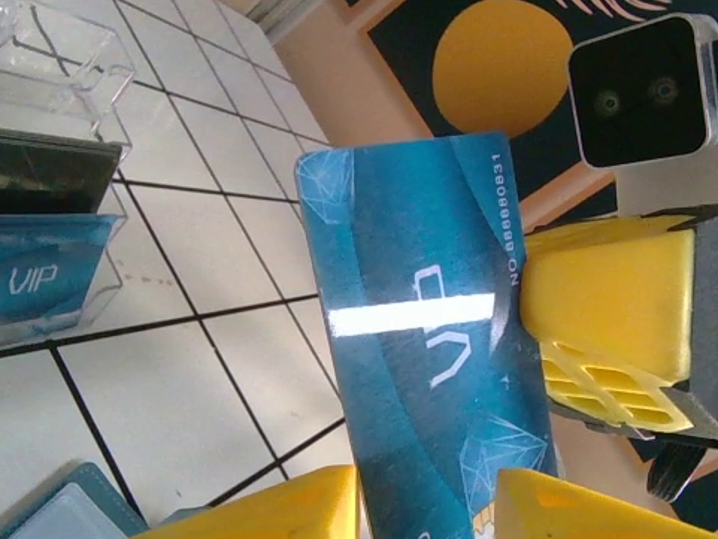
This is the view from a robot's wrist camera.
I need the bright blue credit card at x=420, y=366 at the black rectangle. Do I move it left or right in the picture? Answer: Left.
quick one: does the blue VIP card at x=17, y=278 have to move left or right to line up with the gripper? Answer: Right.
which way does the black rectangle move in the image to get to the bright blue credit card at x=420, y=366, up or down? Answer: Down.
If a person carried the blue VIP card at x=17, y=278 to the bright blue credit card at x=420, y=366, would they be moving it farther from the camera or closer to the camera? Answer: Closer.
The bright blue credit card at x=420, y=366 stays put; to reach it, must the black rectangle move farther from the camera or closer to it? Answer: Closer.
